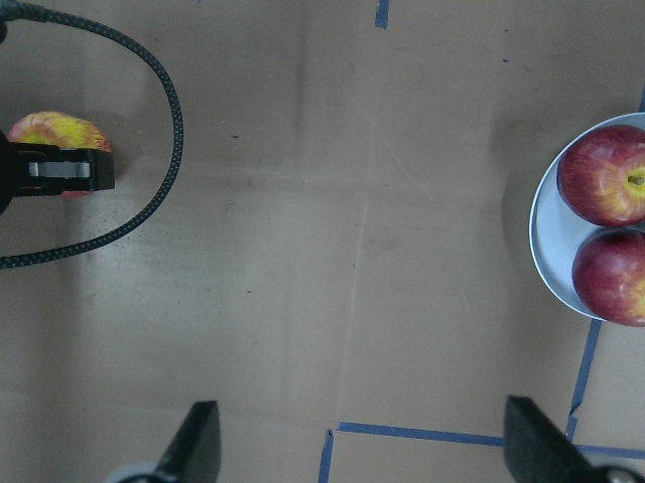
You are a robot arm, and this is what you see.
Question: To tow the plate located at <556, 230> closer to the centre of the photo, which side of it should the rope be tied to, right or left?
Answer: Left.

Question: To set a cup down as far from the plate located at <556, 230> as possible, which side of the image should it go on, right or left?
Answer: Left.

